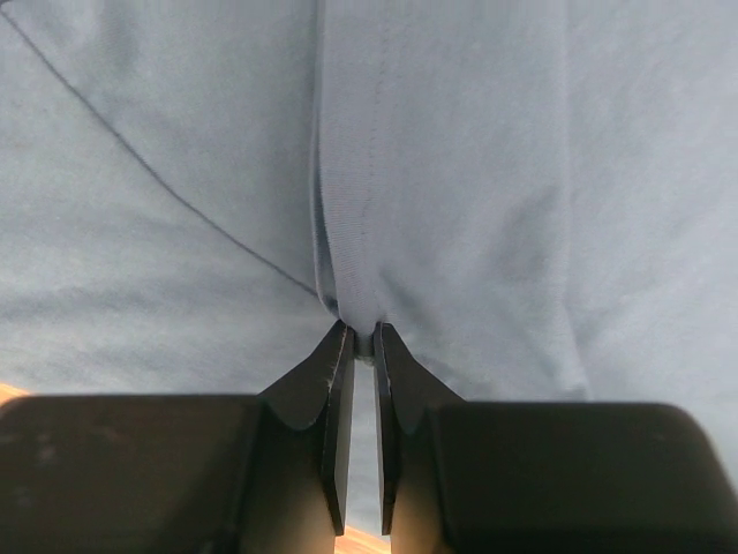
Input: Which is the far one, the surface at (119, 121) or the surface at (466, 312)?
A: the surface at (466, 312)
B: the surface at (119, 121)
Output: A
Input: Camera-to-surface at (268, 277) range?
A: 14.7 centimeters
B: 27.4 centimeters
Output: A
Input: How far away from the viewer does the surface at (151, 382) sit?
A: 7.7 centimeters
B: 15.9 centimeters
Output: B
